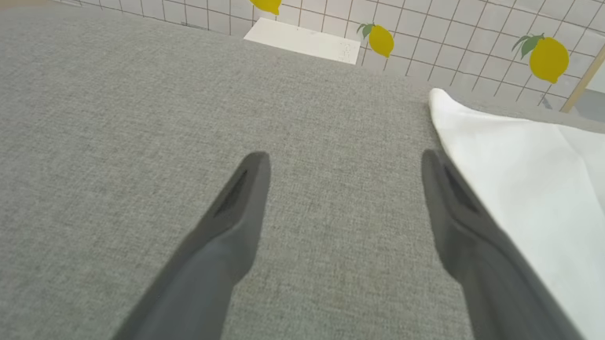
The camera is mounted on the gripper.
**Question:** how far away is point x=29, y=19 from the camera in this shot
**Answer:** Estimated at 29.0 cm.

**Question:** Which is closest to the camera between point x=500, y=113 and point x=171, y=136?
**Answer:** Point x=171, y=136 is closer to the camera.

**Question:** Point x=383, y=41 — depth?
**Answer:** Somewhere near 75.0 cm.

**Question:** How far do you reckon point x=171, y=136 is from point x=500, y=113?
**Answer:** About 21.8 cm, straight-line.

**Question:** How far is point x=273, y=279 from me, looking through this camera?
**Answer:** Roughly 15.2 cm from the viewpoint.

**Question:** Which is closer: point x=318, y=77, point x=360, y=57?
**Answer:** Point x=318, y=77 is nearer the lens.

